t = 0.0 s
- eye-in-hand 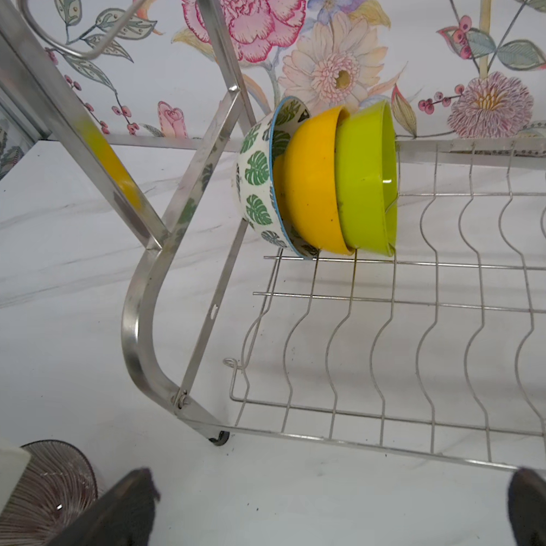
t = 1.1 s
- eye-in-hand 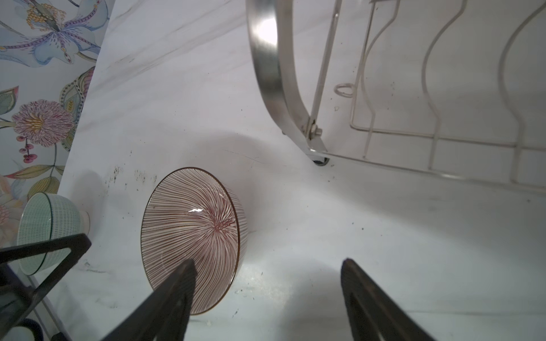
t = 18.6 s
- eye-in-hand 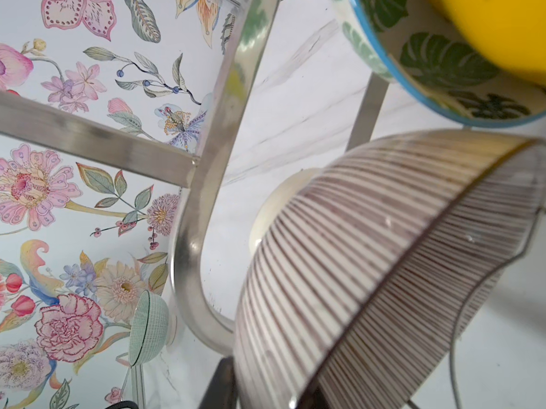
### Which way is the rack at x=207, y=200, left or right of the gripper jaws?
left

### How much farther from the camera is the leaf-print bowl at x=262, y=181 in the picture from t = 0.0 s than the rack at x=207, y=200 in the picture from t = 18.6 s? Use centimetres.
13

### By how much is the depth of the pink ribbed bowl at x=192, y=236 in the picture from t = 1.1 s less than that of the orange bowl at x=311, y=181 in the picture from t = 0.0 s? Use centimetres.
3

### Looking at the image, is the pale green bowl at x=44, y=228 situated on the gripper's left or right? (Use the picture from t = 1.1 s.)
left

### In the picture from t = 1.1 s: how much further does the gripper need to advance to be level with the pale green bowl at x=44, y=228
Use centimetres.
14

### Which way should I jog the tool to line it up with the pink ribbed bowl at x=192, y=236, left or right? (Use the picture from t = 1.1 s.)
left

